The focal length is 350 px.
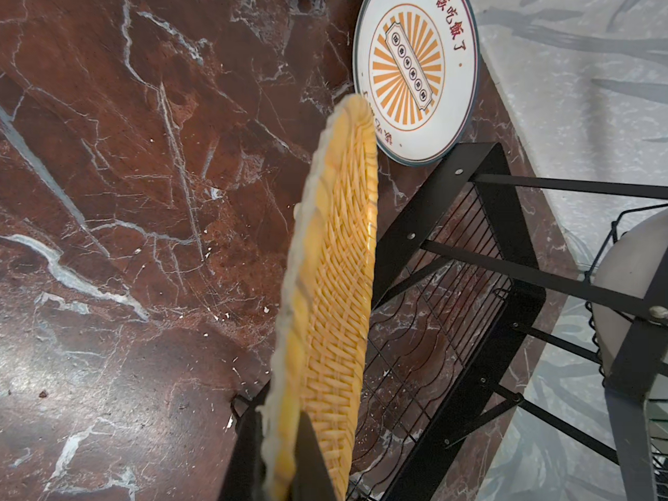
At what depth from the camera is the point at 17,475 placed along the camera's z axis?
24.0cm

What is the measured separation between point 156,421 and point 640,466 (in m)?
0.366

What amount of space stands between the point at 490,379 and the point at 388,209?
28.1 centimetres

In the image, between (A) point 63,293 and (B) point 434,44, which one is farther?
(B) point 434,44

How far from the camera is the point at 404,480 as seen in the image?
50.3 centimetres

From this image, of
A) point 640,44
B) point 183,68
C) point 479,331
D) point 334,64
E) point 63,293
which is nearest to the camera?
point 63,293

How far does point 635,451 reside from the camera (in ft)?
0.871

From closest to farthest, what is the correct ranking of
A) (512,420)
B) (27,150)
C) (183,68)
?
(27,150)
(183,68)
(512,420)

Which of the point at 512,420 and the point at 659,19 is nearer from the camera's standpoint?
the point at 659,19

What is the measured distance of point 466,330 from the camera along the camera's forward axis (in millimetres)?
596

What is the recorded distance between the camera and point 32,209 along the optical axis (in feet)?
0.706

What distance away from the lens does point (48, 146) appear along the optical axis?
0.214 m

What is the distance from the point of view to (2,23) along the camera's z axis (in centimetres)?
18.7

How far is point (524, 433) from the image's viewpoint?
0.785 metres

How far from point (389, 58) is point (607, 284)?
274 millimetres

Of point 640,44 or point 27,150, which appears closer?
point 27,150

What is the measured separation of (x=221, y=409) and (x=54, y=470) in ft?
0.463

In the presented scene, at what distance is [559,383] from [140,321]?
0.829 m

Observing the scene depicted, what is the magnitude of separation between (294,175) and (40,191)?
0.212 m

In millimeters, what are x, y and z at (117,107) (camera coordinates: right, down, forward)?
(-163, -100, 236)

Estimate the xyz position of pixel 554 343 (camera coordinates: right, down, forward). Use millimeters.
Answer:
(293, 116, 535)

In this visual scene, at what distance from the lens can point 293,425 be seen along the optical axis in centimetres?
7.5

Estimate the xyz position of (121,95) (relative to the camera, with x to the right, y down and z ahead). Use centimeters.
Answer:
(-16.0, -10.9, 23.7)
